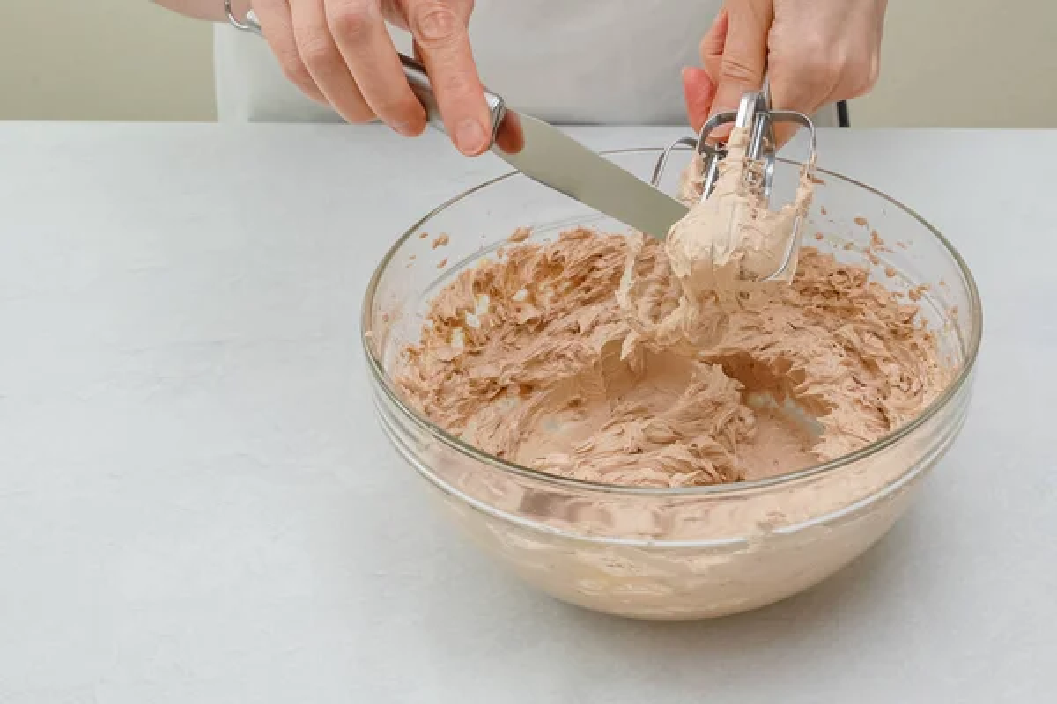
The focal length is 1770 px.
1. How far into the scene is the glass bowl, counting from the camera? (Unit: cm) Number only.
66
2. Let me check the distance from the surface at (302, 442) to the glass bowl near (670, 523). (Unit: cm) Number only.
24
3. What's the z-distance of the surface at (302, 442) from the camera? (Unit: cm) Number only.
85
